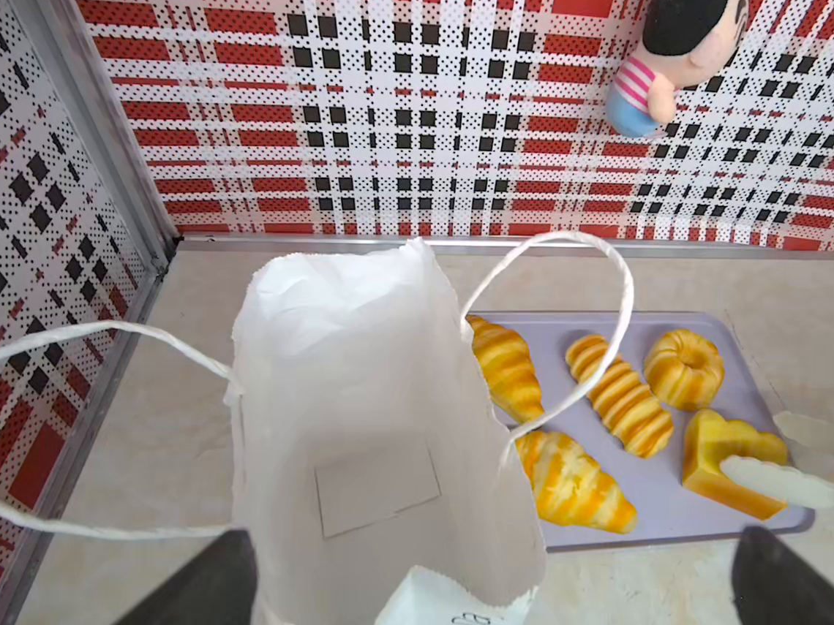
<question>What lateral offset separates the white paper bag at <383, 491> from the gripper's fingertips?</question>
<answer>Left 0.103 m</answer>
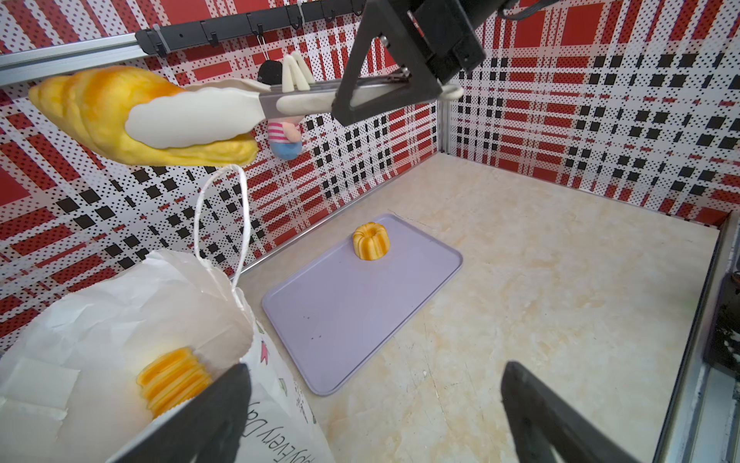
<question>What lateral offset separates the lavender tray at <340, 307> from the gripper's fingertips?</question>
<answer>Left 0.066 m</answer>
